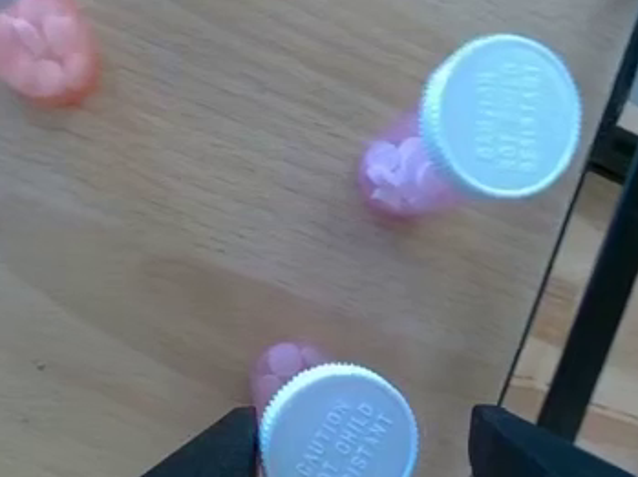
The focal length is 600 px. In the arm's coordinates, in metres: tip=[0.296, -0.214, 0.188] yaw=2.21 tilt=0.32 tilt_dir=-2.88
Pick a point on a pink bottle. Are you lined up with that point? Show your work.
Pink bottle: pixel (337, 443)
Where the gripper would land: (376, 427)
Error right in the picture ≈ -0.009 m
Error up in the picture ≈ 0.000 m
Picture right, in the arm's axes = (cos(yaw), sin(yaw)) = (cos(2.21), sin(2.21)) = (-0.597, 0.803)
Picture up, in the arm's axes = (-sin(yaw), cos(yaw)) = (-0.803, -0.597)
Move = error right * picture right + error up * picture up = -0.009 * (-0.597, 0.803) + 0.000 * (-0.803, -0.597) = (0.005, -0.007) m
New position = tip + move = (0.296, -0.214) + (0.005, -0.007) = (0.301, -0.221) m
Distance to move = sqrt(0.005^2 + (-0.007)^2) = 0.009 m
Lined up (within 0.02 m)? 0.009 < 0.02, so yes
